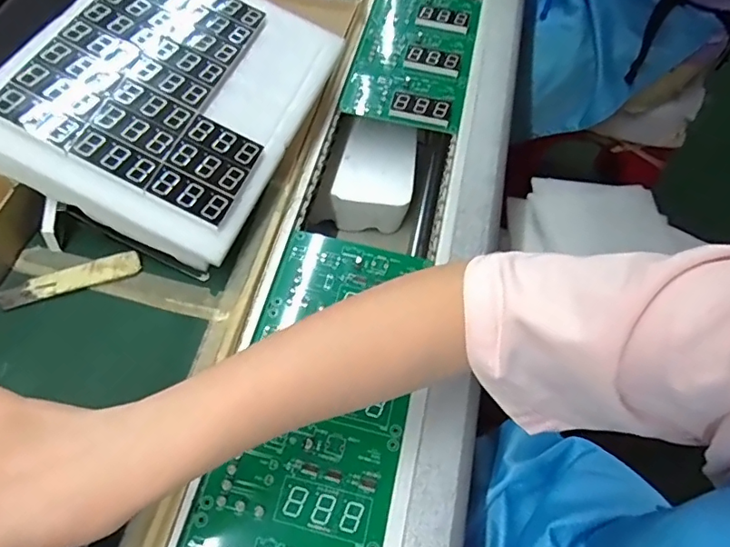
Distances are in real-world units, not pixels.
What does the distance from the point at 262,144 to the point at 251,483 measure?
0.859ft

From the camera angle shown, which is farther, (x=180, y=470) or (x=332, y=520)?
(x=332, y=520)

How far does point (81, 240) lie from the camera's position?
0.427 meters

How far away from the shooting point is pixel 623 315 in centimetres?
24.6

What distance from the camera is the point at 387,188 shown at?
553 mm

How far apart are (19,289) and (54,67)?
0.171m

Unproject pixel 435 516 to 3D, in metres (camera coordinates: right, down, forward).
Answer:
(0.045, 0.157, 0.344)

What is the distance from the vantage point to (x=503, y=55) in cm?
58.3

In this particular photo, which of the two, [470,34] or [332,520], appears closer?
[332,520]

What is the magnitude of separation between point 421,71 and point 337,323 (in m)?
0.368

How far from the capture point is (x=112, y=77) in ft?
1.324

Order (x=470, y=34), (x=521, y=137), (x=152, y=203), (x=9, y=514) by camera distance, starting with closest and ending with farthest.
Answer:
(x=9, y=514) < (x=152, y=203) < (x=470, y=34) < (x=521, y=137)

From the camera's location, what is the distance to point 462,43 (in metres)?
0.588

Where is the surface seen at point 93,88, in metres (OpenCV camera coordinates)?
(-0.208, -0.142, 0.395)

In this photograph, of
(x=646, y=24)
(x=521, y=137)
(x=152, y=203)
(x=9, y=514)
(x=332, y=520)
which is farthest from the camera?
(x=521, y=137)

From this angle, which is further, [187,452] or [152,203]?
[152,203]

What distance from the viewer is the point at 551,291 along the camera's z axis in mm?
277

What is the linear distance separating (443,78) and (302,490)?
0.426 meters

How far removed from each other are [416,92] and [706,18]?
0.516 meters

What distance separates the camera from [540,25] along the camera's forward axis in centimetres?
87.3

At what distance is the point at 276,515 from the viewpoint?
13.60 inches

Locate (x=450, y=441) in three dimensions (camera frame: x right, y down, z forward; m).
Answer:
(0.059, 0.115, 0.365)

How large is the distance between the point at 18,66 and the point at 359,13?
355 millimetres
